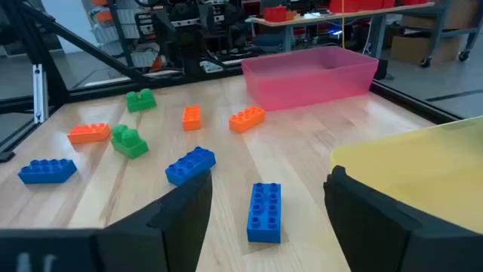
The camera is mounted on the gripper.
For someone standing behind the camera and facing the same way, is the green block at (130, 144) to their right or left of the small blue studded plastic brick at (46, 171)? right
If the blue block at (264, 225) and the small blue studded plastic brick at (46, 171) swapped places, on which side of the small blue studded plastic brick at (46, 171) would the blue block at (264, 225) then be in the image, left or right? left
To push the green block at (130, 144) off the farther of the photo's left and right edges, which side of it do I poke, right or left? left
A gripper starting at the camera moves straight at a fixed speed. Which of the green block at (130, 144) or the blue block at (264, 225) takes more time to reach? the green block
